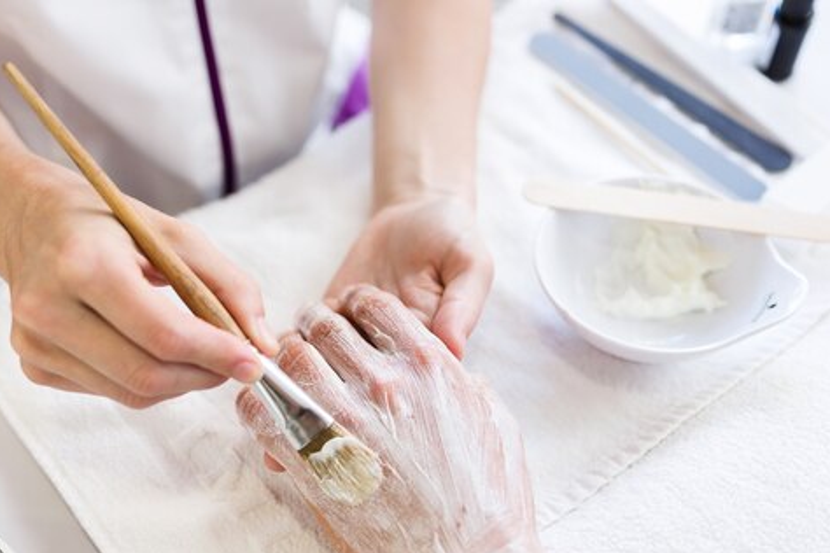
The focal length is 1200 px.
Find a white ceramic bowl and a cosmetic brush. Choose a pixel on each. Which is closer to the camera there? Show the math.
White ceramic bowl: pixel (676, 335), depth ≈ 51.2 cm
Cosmetic brush: pixel (274, 385), depth ≈ 41.4 cm
Depths: 41.4 < 51.2
Closer: cosmetic brush
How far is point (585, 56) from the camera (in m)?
0.614
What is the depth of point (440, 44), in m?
0.575
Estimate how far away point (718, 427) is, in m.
0.476
